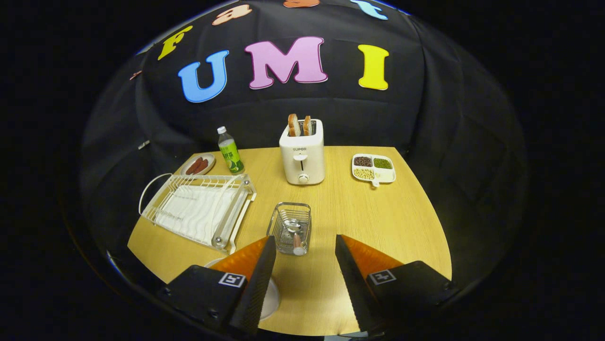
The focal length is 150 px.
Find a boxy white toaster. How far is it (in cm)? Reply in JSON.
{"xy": [301, 148], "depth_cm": 39.4}
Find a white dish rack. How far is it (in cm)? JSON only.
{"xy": [198, 204], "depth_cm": 42.5}
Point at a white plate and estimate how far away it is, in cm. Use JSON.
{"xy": [209, 157], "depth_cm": 66.4}
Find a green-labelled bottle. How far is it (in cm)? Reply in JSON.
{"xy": [228, 146], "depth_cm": 47.7}
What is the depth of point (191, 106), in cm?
59.0
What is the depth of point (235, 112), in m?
0.649
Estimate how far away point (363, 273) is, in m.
0.073
